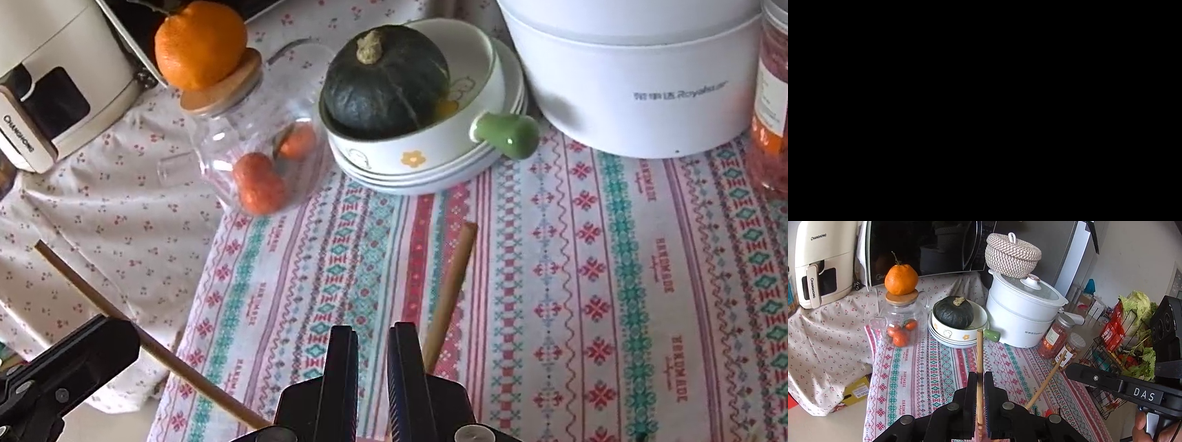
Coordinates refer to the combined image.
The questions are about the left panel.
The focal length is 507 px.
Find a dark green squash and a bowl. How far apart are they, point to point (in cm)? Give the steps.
Dark green squash: at (385, 83), depth ≈ 36.7 cm
Bowl: at (423, 158), depth ≈ 36.7 cm
Difference in the image plane ≈ 6.3 cm
Depth difference = 36.7 − 36.7 = 0.0 cm
Distance = √(difference in the image plane² + depth difference²) = √(6.3² + 0.0²) = 6.3 cm
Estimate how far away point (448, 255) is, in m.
0.369
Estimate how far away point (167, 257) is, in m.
0.695
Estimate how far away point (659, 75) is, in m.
0.268
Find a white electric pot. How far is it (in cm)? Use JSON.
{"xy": [630, 34], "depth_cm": 25.7}
